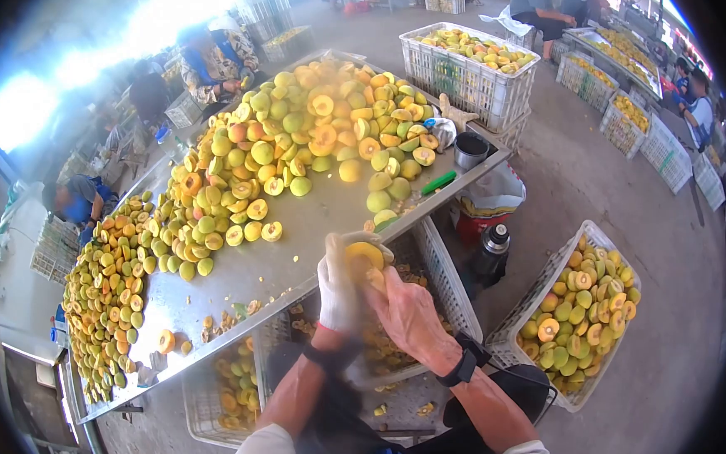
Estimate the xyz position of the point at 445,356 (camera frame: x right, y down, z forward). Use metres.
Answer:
(0.109, 0.168, 0.291)

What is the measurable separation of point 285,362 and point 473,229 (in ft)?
2.517

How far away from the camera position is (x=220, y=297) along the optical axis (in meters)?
0.600

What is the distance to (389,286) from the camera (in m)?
0.329

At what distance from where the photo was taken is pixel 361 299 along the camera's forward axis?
1.108ft

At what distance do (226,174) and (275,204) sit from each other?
8.30 inches

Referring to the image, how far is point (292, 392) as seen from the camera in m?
0.321

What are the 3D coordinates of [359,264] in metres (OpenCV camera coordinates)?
(-0.005, 0.049, 0.337)

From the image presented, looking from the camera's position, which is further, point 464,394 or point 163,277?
point 163,277

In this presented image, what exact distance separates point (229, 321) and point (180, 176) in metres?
0.614

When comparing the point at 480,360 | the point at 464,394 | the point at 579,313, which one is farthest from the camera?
the point at 579,313

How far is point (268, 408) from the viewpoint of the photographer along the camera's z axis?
0.318 m

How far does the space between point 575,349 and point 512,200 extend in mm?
531

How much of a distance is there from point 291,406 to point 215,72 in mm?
1621

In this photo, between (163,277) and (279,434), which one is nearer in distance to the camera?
(279,434)

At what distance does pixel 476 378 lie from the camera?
0.272 meters

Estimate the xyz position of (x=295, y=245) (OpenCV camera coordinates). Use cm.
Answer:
(-17.2, 4.7, 63.7)

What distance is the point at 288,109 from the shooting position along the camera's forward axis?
0.691 m

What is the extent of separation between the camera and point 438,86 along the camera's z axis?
3.163 feet

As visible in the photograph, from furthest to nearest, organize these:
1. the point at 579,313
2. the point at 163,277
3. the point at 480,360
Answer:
the point at 163,277 → the point at 579,313 → the point at 480,360

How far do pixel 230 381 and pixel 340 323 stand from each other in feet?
2.506

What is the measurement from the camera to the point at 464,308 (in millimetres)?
621

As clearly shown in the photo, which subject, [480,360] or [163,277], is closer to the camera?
[480,360]
